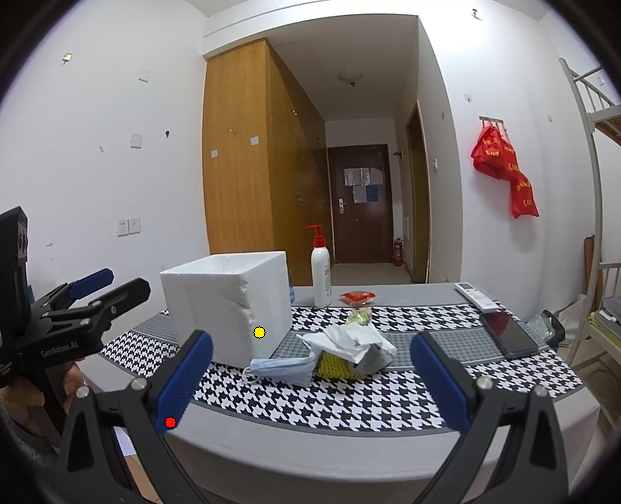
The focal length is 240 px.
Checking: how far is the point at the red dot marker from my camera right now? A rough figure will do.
0.06 m
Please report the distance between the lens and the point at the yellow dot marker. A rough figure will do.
0.34 m
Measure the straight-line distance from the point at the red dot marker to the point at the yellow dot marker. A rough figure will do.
0.29 m
